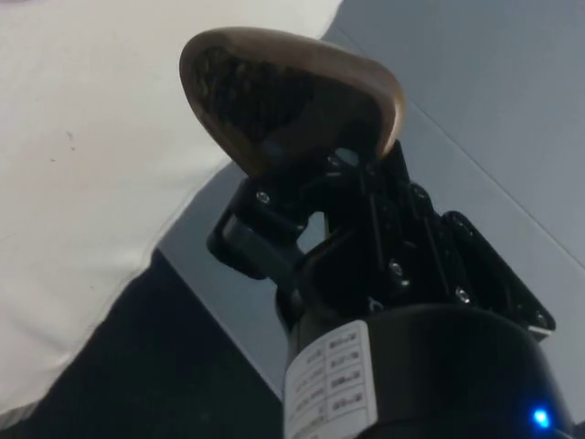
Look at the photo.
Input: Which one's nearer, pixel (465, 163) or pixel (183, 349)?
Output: pixel (465, 163)
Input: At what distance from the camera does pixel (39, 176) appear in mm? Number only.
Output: 500
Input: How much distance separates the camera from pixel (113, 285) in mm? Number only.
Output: 813
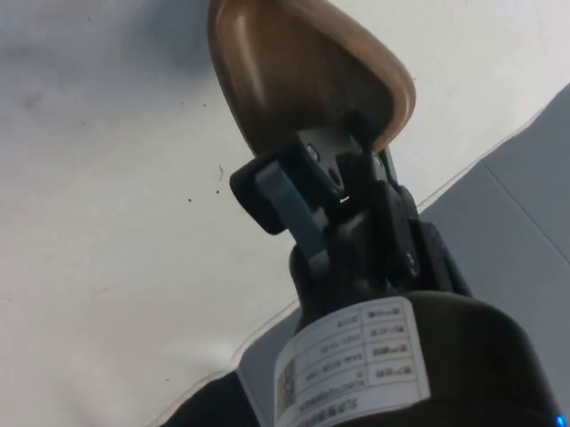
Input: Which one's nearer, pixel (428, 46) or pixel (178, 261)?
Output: pixel (428, 46)
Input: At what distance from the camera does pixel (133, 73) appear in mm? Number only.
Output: 261
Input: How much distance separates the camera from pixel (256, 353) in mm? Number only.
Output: 1217
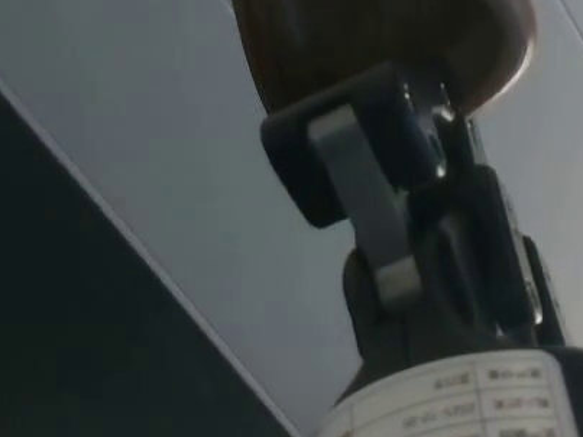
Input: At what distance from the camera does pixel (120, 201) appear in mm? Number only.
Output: 1376
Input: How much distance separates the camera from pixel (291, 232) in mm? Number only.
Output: 1370
